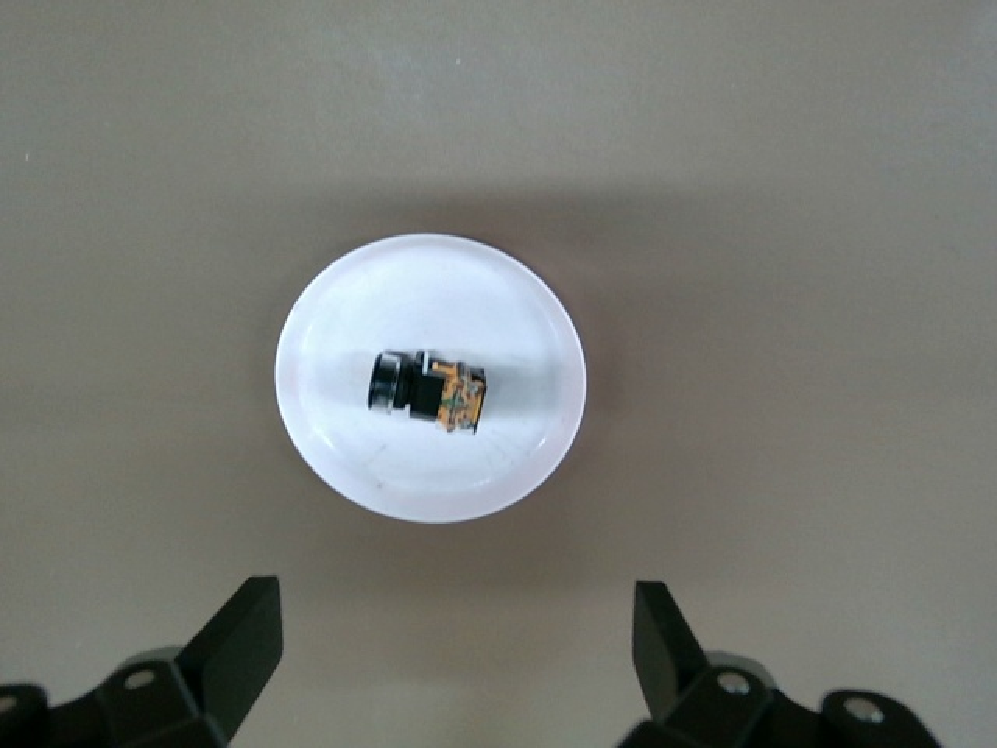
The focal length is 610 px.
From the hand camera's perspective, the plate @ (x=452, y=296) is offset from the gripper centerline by 84 millimetres up.
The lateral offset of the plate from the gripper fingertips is 17 millimetres to the left.
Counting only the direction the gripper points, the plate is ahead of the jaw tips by 203 millimetres.
